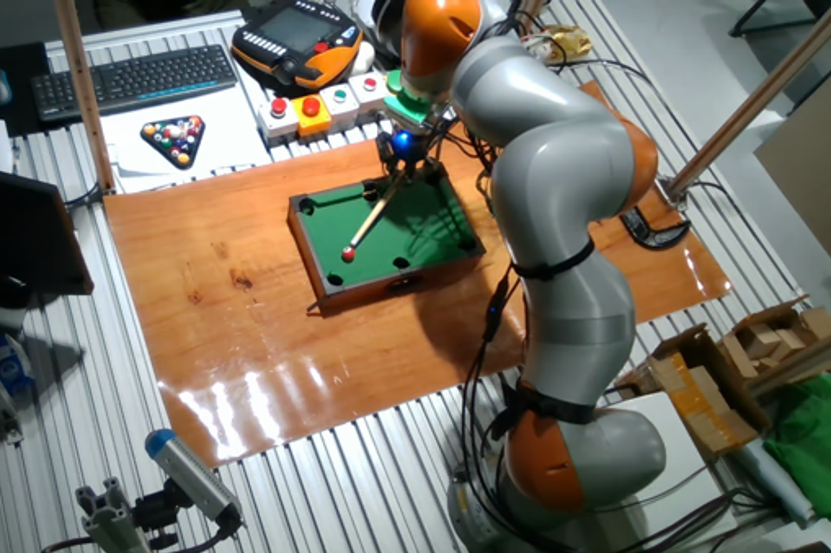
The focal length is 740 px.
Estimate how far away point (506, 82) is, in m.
1.02
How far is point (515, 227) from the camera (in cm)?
93.0
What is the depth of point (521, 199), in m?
0.91
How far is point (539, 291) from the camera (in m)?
0.96
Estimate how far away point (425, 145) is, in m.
1.39
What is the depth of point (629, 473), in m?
0.96
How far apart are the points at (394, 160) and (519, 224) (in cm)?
57.6
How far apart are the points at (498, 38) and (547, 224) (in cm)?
33.0
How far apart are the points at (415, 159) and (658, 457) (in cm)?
70.2
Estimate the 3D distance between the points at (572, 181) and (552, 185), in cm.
2.4
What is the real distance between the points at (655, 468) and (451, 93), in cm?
59.5
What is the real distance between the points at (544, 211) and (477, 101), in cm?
22.5
